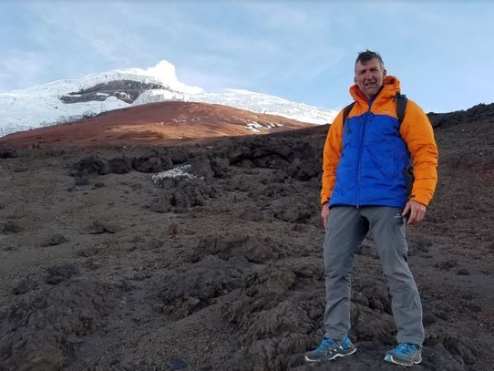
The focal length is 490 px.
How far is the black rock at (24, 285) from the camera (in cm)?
488.7
